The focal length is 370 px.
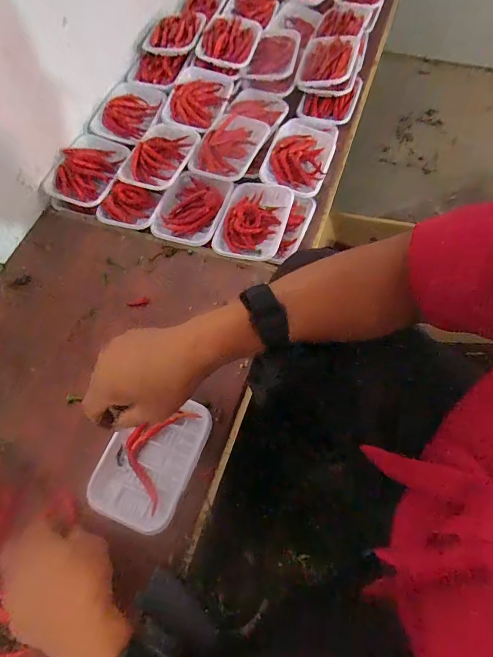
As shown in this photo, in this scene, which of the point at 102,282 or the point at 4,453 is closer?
the point at 4,453

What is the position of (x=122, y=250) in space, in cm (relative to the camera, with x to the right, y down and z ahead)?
(-18.0, -11.3, 53.7)

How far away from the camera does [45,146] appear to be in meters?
0.55

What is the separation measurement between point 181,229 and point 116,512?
14.88 inches

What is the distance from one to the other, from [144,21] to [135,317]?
0.55 meters

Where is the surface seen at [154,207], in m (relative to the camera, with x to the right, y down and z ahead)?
(-0.141, -0.184, 0.562)

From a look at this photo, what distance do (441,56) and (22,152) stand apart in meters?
1.43

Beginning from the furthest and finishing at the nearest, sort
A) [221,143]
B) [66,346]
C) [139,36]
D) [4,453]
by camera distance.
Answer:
[139,36], [221,143], [66,346], [4,453]

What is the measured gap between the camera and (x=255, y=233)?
526mm

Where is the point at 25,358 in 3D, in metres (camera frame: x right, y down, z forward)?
(-0.278, 0.037, 0.463)

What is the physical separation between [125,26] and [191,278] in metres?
0.49

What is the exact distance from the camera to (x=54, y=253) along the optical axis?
541 millimetres

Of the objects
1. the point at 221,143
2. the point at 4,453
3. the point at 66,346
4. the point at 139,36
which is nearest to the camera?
the point at 4,453

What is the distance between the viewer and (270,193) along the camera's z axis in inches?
21.83

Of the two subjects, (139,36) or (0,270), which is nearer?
(0,270)

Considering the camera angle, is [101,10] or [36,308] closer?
[36,308]

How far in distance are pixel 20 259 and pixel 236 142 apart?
373 millimetres

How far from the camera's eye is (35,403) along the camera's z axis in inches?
17.19

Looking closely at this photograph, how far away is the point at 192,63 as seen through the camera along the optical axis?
65.1cm

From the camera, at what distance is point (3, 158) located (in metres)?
0.49

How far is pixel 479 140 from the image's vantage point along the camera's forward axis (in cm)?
113.4

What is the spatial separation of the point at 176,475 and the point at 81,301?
0.26 meters

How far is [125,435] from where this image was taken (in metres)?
0.41
